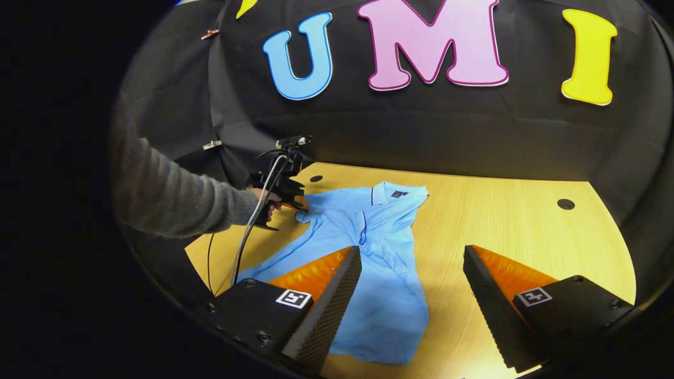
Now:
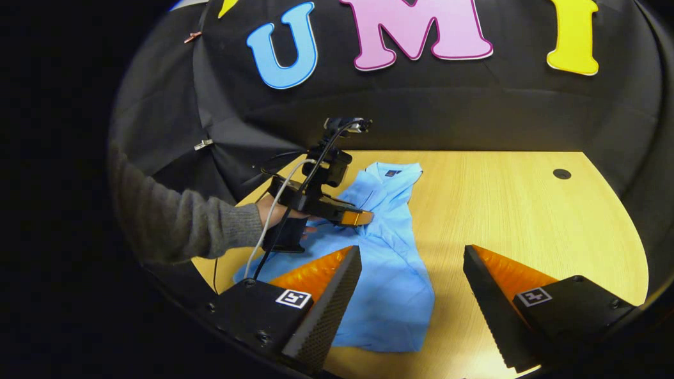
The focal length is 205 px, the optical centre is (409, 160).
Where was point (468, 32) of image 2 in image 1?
[485, 58]
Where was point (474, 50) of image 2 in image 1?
[489, 77]
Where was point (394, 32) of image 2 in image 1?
[411, 52]
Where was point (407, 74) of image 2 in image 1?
[421, 97]
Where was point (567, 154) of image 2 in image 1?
[573, 184]
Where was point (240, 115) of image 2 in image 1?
[251, 120]
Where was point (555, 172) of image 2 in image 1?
[559, 202]
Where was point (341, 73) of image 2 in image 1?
[354, 90]
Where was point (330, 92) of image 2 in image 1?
[343, 108]
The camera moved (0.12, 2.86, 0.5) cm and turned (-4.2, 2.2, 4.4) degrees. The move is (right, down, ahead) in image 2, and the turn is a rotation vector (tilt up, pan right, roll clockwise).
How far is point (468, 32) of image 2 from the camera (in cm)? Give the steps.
Same point in image 1: (485, 58)
Lens distortion: too large to triangulate
Depth ≈ 38.5 cm
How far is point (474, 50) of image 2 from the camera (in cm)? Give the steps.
Same point in image 1: (489, 77)
Lens distortion: too large to triangulate
Depth ≈ 41.5 cm
